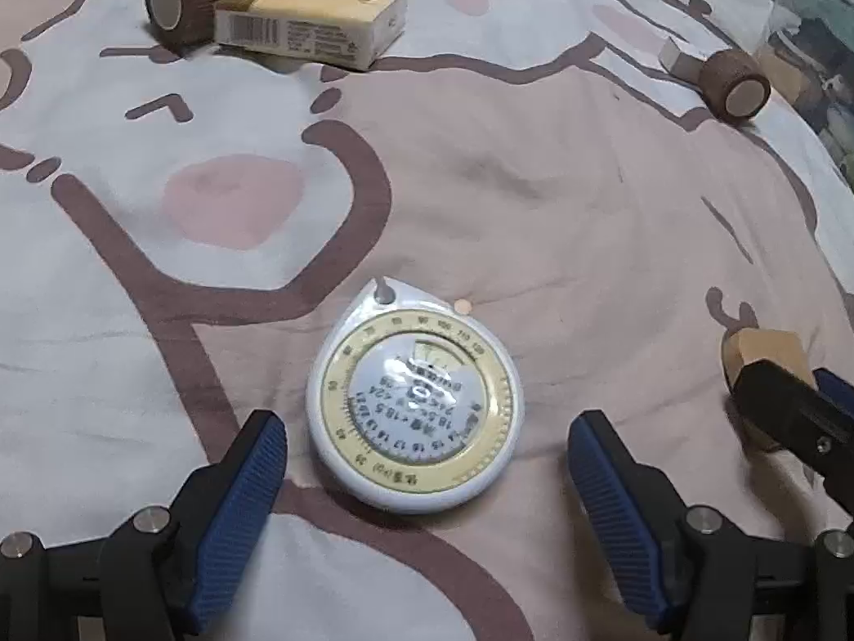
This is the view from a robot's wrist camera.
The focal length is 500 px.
1. What does the round white tape measure measure across (cm)? Format: JSON
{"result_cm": 5.0}
2. From where this photo was taken, how far away is the small yellow box at pixel (298, 15) (cm)? Format: JSON
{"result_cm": 17.6}
3. distance camera the round white tape measure
Give it in cm. Format: JSON
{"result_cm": 11.3}
4. Depth to the bear-print sheet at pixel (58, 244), please. Give it in cm. Format: JSON
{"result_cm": 12.3}
